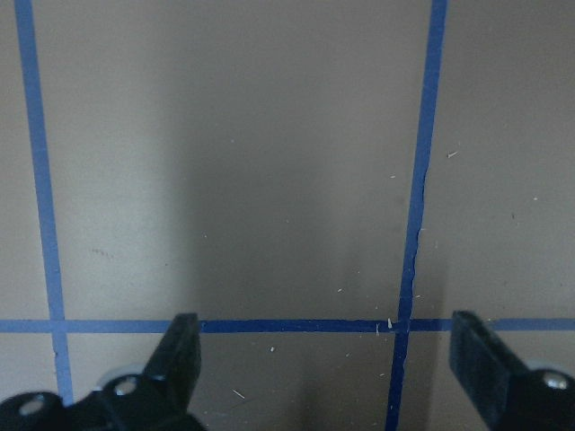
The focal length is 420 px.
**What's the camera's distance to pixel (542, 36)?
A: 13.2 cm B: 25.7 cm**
B

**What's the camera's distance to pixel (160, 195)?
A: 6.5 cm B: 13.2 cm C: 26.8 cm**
C

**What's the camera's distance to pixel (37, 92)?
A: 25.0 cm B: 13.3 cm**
A

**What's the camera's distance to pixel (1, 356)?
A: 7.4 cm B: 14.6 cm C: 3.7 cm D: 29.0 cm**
D

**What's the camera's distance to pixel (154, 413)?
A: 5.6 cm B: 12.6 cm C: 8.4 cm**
C

